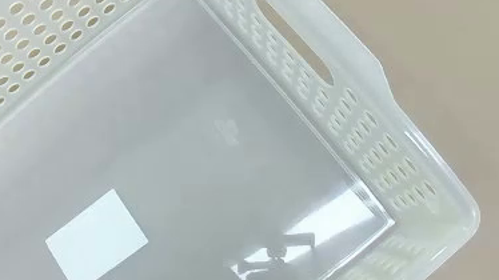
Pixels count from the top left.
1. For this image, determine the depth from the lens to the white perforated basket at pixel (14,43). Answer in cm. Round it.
23 centimetres
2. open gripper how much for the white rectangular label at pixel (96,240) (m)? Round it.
0.03 metres
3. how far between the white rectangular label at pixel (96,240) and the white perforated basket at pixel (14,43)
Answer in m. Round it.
0.11 metres
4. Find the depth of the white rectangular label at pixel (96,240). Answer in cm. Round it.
25 centimetres
